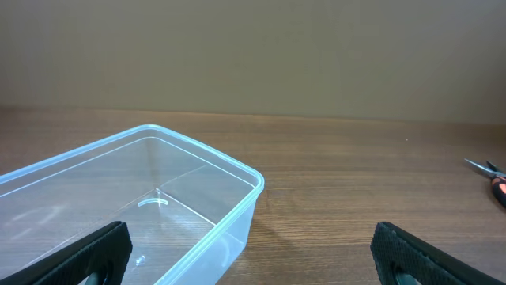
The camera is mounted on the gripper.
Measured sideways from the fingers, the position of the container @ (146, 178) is 147 millimetres left.
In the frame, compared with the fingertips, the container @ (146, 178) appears higher.
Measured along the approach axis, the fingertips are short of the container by 224 millimetres.
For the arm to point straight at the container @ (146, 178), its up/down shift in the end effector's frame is 126 millimetres down.
